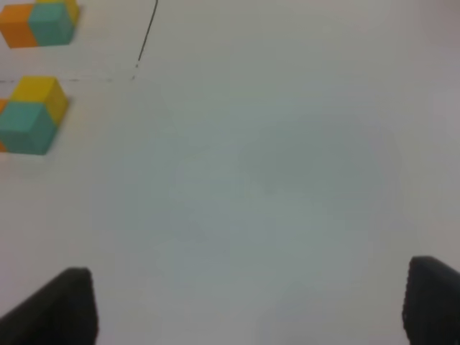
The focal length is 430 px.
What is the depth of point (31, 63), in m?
0.523
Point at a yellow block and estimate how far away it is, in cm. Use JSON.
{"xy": [32, 89], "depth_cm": 44.2}
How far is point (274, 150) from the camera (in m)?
0.419
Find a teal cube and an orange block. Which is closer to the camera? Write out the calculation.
Teal cube: at (27, 127), depth ≈ 41.1 cm
Orange block: at (15, 28), depth ≈ 51.9 cm
Depths: 41.1 < 51.9
Closer to the camera: teal cube
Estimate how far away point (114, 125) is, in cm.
45.2
